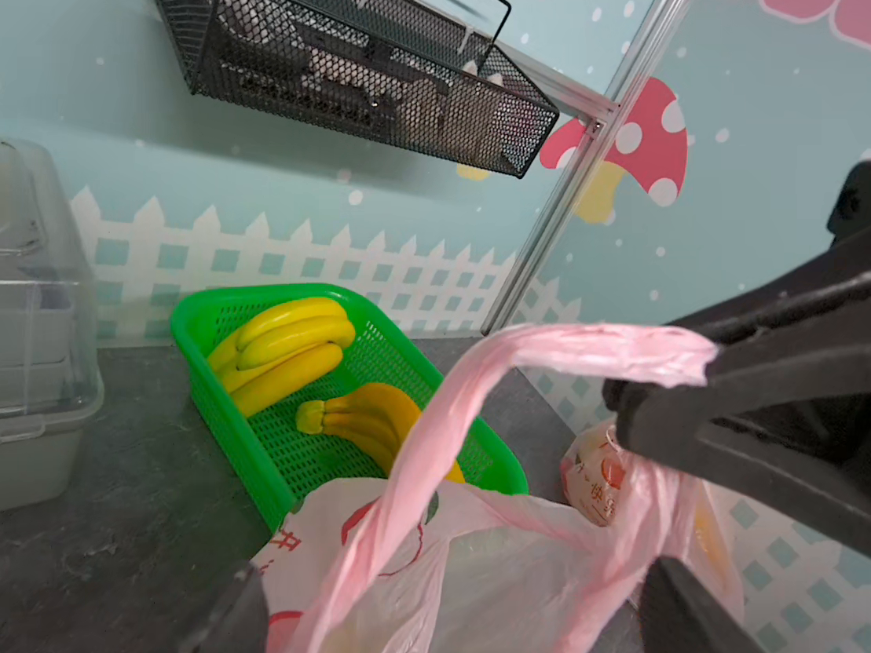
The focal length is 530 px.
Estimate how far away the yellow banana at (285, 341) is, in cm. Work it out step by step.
Actual span ≈ 13.5 cm
Endpoints: (239, 352), (353, 327)
Span in pixels = √((353 − 239)² + (352 − 327)²) = 117 px
Distance from the camera = focal length × actual span / span in pixels = 530 × 13.5 / 117 = 61.2 cm
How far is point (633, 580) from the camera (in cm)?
11.3
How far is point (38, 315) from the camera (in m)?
0.329
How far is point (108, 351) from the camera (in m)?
0.579
